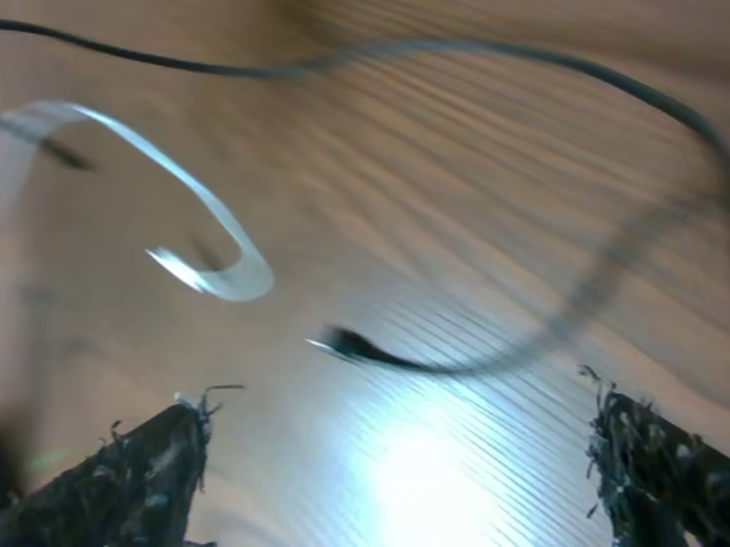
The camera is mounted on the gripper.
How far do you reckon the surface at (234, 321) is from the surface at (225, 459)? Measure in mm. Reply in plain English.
About 91 millimetres, straight-line.

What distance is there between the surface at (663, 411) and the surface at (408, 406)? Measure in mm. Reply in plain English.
It's about 116 millimetres.

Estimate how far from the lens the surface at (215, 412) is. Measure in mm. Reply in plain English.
About 332 millimetres from the camera.

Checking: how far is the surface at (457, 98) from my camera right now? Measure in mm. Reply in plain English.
About 242 millimetres.

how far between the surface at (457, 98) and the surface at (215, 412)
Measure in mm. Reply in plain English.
248 millimetres or so.

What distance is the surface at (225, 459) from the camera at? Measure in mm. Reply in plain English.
Looks like 326 millimetres.

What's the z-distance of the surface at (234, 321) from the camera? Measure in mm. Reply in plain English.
322 millimetres, roughly.

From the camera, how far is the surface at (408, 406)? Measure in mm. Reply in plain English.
About 255 millimetres.

